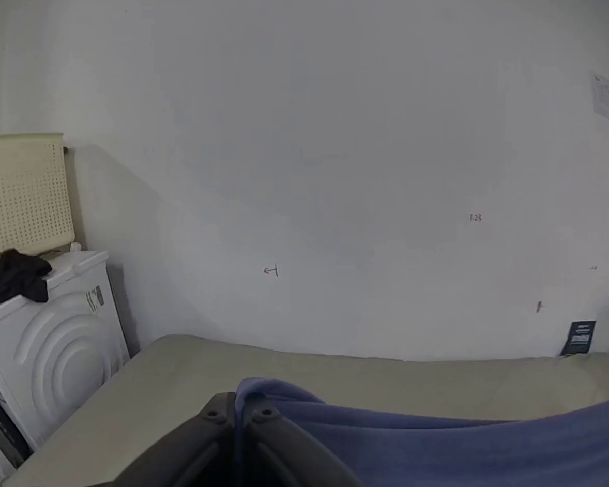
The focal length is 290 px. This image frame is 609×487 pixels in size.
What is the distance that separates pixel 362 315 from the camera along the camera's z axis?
0.938 metres

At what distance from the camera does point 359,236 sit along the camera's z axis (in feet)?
2.897

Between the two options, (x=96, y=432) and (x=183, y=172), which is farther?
(x=183, y=172)

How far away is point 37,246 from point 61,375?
473mm

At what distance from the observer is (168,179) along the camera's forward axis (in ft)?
2.985

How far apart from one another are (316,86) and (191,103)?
1.314 ft

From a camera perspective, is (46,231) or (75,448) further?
(46,231)

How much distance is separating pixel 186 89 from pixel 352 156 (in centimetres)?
56.8

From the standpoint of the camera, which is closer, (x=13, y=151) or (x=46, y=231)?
(x=13, y=151)

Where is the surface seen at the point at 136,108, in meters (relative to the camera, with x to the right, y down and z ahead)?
(-0.563, -0.502, 0.856)

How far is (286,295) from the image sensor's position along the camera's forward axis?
0.957 m

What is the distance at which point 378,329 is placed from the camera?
37.10 inches

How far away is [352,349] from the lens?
970 mm

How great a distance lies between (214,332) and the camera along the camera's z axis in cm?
102.8

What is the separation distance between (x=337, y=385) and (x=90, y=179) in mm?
1177

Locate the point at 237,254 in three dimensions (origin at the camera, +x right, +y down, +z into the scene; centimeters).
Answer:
(-21.9, 3.5, 94.5)

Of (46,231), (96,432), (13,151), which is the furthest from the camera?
(46,231)

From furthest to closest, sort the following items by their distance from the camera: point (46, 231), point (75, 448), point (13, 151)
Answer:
point (46, 231), point (13, 151), point (75, 448)

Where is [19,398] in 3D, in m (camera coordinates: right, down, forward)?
(-0.749, 0.413, 0.443)

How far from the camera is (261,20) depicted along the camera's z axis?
2.456ft

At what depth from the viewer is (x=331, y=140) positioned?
2.712 feet

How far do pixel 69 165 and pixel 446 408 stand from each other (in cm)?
159.7

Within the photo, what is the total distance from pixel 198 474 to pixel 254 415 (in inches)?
1.14
